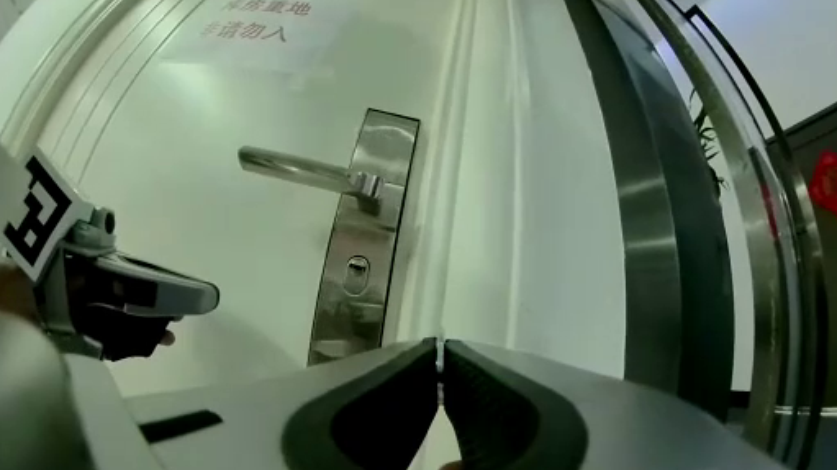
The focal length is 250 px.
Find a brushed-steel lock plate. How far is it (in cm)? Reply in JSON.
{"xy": [349, 310], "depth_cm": 22.4}
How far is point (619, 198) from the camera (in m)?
0.34
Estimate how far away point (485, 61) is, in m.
0.32
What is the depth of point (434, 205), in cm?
25.1
